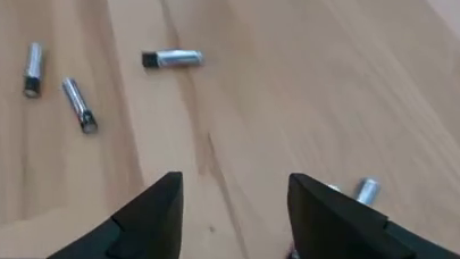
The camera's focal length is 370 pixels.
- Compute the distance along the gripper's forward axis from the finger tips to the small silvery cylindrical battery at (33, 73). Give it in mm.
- Approximately 166 mm
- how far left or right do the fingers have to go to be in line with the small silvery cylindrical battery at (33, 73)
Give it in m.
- 0.135 m left
